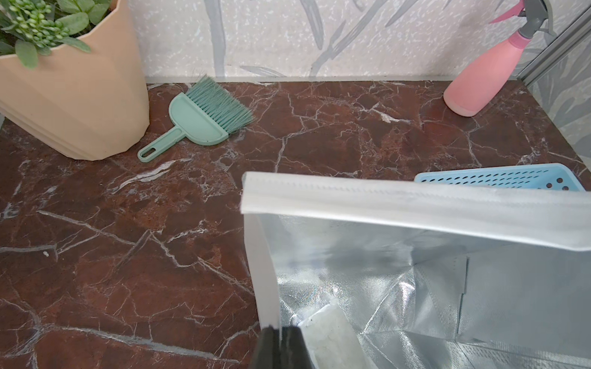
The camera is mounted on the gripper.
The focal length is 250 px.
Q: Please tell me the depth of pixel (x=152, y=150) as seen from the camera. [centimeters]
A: 40.0 cm
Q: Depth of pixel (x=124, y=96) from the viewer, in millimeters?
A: 320 mm
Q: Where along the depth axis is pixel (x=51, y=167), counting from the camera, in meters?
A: 0.356 m
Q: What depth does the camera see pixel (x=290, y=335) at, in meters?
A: 0.084 m
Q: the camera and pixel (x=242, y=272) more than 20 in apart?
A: no
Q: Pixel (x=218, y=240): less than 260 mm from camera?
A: no
